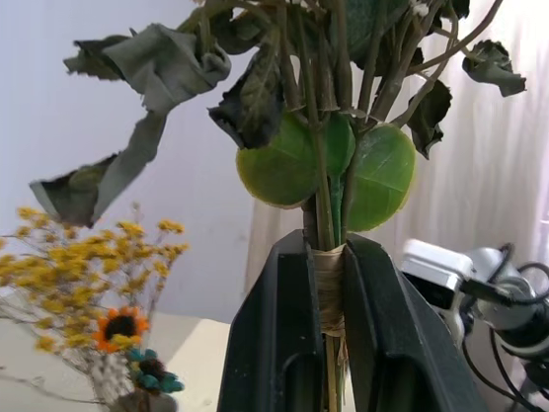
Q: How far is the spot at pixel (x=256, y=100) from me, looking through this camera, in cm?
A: Roughly 8.1 cm.
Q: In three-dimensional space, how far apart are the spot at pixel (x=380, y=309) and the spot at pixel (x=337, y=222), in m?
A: Roughly 0.028 m.
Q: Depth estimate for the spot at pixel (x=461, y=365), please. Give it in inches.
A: Roughly 2.4 in.
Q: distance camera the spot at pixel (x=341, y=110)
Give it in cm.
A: Roughly 8.6 cm.
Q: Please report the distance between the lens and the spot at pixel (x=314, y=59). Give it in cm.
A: Roughly 8.4 cm.
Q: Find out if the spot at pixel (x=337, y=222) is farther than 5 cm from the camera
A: Yes.
